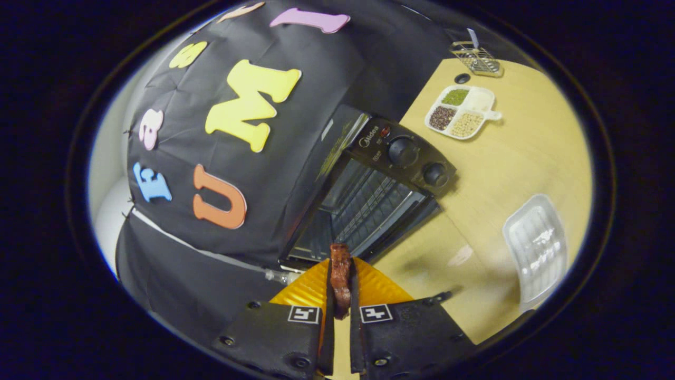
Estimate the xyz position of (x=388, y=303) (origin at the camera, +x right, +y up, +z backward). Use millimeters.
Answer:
(25, -68, -69)

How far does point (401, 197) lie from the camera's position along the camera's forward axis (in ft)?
0.983

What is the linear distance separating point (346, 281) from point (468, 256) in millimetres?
202

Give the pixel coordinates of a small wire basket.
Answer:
(477,59)

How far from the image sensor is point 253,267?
821 millimetres

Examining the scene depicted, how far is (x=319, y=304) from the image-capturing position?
71 millimetres

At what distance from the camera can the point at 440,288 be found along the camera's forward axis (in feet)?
0.611

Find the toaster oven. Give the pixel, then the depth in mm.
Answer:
(369, 195), 395 mm

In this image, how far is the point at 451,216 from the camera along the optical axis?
0.237 meters

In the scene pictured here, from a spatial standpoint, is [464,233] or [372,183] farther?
[372,183]

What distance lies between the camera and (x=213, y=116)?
44.5 cm

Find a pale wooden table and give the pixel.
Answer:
(506, 163)

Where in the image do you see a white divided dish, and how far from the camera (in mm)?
(461, 112), 250 mm

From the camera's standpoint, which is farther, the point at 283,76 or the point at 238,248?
the point at 238,248

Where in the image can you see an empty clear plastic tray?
(535, 248)

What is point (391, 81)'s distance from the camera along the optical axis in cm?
46.2

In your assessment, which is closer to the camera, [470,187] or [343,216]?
[470,187]

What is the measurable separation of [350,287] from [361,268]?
2.8 cm

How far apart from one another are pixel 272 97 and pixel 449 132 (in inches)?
21.51

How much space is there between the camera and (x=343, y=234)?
0.407 metres

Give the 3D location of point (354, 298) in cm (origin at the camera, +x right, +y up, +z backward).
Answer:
(0.7, -6.8, -7.6)

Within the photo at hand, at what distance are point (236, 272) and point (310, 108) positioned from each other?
3.404ft
